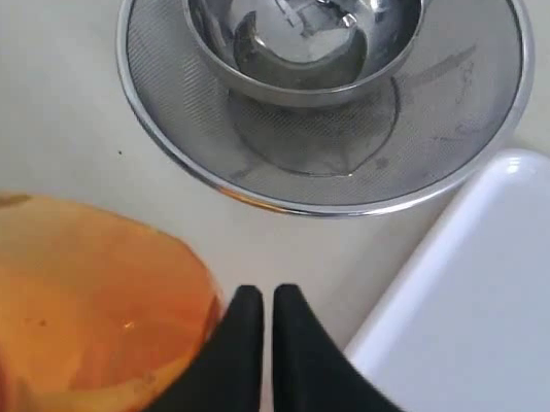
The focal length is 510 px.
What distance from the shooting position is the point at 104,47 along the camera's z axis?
34.8cm

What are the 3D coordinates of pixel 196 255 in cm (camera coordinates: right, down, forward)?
(-4.5, 2.8, 29.1)

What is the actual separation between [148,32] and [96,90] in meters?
0.08

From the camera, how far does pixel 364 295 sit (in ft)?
0.93

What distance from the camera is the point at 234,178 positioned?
275 millimetres

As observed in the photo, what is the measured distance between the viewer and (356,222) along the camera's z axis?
0.980 feet

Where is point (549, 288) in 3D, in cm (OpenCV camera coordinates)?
(15.0, 4.5, 28.4)

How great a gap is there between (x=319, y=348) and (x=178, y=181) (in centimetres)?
23.5

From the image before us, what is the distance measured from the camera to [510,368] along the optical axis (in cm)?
26.8

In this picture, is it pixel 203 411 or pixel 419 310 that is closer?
pixel 203 411

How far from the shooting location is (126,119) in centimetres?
32.6

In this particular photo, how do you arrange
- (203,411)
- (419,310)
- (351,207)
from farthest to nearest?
1. (419,310)
2. (351,207)
3. (203,411)

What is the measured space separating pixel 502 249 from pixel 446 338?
0.06 meters

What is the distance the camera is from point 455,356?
270 mm

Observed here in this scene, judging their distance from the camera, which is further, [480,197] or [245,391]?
[480,197]

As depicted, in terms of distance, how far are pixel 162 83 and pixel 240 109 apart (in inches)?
2.19

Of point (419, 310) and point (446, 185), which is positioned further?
point (419, 310)

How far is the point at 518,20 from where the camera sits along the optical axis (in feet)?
0.89

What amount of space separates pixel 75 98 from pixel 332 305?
0.21m

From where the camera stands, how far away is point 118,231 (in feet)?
0.97

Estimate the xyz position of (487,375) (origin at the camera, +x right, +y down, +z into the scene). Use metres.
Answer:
(0.109, 0.086, 0.267)

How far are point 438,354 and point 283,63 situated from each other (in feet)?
0.60

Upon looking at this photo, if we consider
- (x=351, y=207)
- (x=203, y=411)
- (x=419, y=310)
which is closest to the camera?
(x=203, y=411)
